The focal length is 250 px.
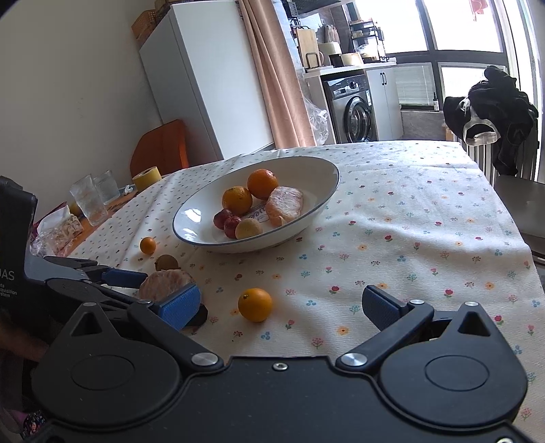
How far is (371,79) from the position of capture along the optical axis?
1827 mm

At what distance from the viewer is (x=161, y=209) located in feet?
1.48

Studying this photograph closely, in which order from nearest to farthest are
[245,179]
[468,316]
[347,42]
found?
[468,316] → [245,179] → [347,42]

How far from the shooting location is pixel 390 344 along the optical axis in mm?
61

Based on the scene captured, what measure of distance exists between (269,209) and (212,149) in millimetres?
965

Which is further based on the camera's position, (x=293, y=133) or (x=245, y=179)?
(x=293, y=133)

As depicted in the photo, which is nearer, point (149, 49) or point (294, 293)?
point (294, 293)

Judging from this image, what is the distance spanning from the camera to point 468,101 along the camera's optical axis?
29.99 inches

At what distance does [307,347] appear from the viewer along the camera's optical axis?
0.506 ft

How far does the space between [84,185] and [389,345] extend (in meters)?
0.69

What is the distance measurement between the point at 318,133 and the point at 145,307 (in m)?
1.53

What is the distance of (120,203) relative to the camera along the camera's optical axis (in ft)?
2.10

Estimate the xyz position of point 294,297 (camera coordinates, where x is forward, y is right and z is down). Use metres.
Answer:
(0.194, 0.012, 0.057)

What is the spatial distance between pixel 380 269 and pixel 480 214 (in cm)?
13.3

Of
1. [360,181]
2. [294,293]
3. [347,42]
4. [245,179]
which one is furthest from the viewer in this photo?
[347,42]

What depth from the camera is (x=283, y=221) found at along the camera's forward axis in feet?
0.88

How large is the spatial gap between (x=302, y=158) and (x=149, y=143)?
1.24 metres

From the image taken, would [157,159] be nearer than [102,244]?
No

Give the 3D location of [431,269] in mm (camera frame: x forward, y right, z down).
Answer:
(174, 121, 35)

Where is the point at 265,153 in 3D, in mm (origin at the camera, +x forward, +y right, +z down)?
(568, -33, -165)

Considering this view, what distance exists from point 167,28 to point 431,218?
1.29m

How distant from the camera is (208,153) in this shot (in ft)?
3.82

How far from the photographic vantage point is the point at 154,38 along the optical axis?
0.93m
